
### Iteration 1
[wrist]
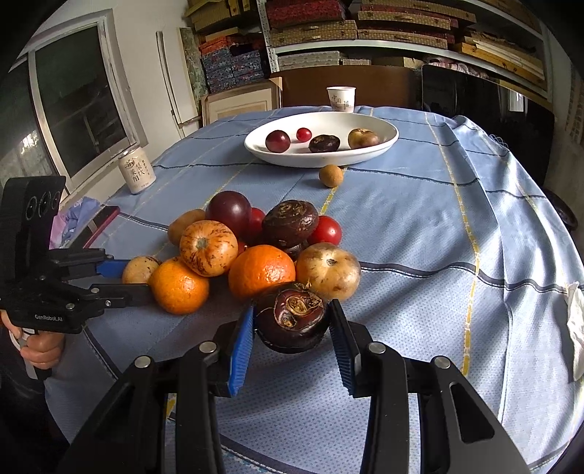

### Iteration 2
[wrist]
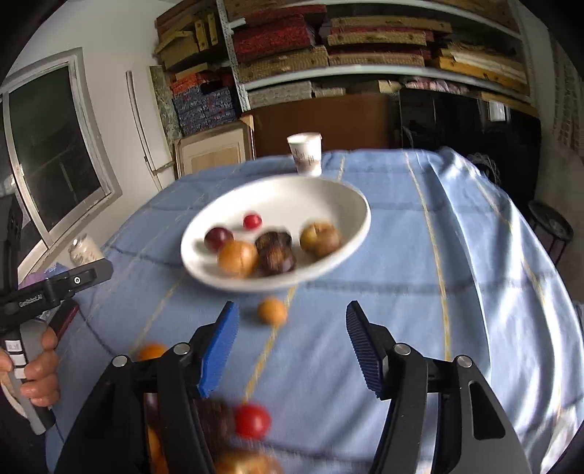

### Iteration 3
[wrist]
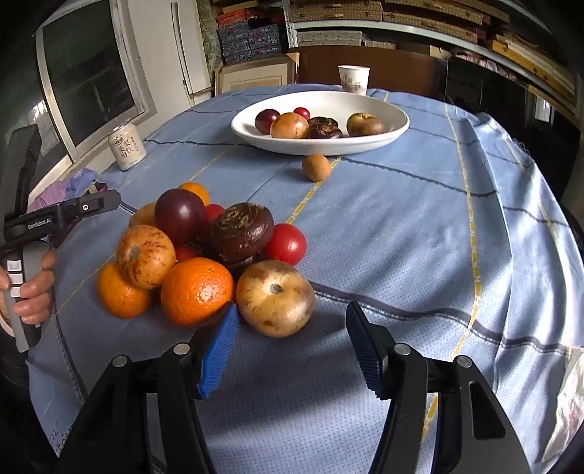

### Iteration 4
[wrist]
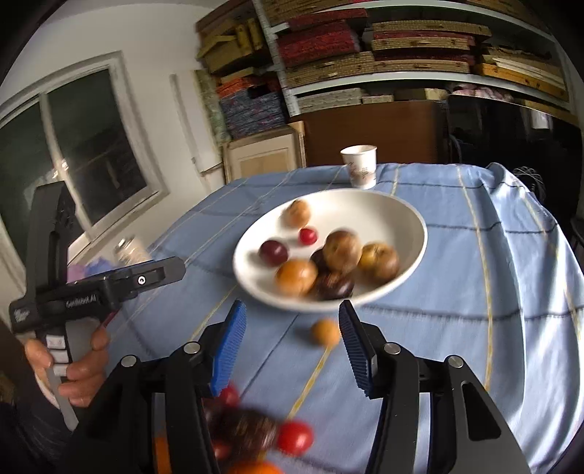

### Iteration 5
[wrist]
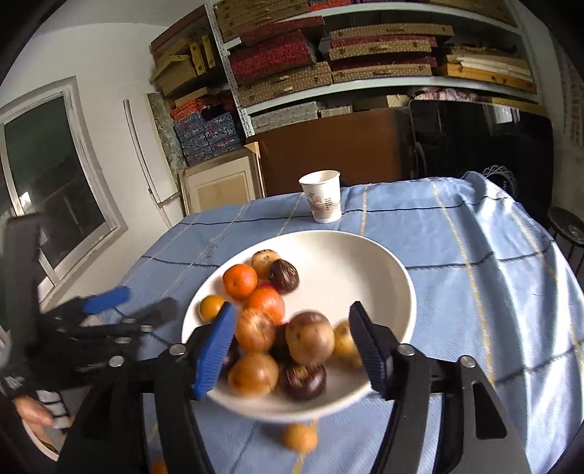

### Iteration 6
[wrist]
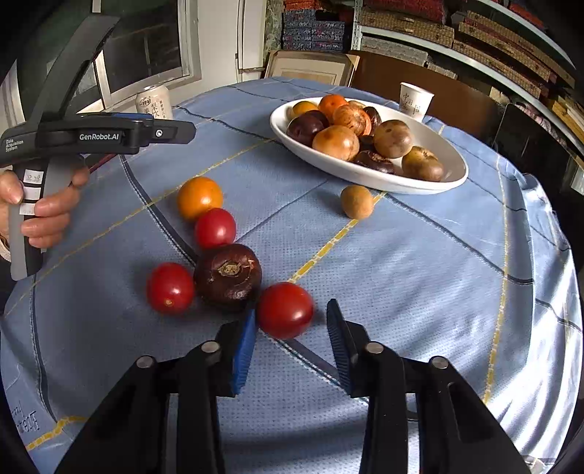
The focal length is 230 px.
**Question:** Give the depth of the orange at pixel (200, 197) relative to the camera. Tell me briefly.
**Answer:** Depth: 0.150 m.

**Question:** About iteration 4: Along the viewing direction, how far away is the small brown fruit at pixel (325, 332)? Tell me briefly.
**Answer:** 0.188 m from the camera.

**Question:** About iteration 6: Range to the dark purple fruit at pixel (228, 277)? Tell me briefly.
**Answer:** 0.122 m.

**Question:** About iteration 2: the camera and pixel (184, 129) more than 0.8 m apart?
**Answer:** yes

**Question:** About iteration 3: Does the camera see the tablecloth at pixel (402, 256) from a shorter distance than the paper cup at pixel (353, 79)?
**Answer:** yes

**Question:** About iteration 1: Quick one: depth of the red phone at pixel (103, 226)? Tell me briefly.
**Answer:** 0.301 m, roughly.

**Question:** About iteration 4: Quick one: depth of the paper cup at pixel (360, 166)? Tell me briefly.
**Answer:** Its depth is about 0.422 m.

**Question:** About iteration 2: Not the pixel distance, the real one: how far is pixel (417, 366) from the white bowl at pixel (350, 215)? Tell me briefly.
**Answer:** Looks like 0.251 m.

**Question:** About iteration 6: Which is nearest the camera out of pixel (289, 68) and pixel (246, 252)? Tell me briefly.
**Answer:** That would be pixel (246, 252).

